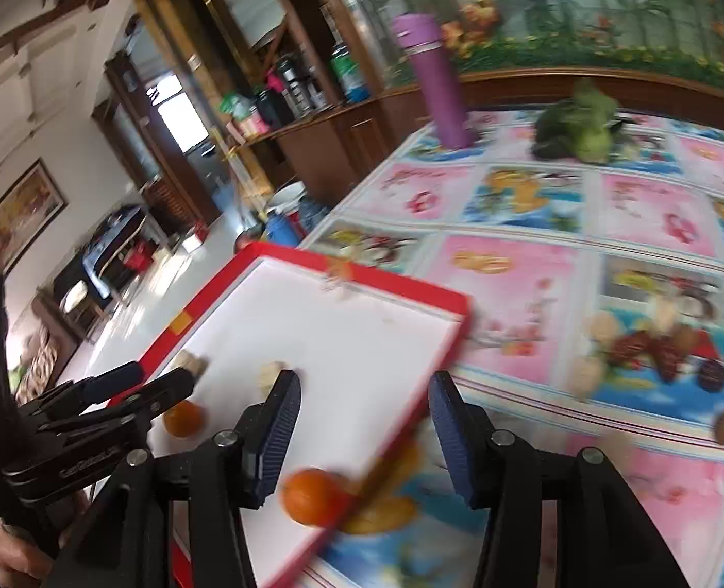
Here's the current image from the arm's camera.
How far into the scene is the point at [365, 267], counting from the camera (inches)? 10 in
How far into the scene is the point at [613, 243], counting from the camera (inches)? 8 in
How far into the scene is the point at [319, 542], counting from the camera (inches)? 5 in
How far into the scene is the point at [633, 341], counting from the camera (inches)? 5 in
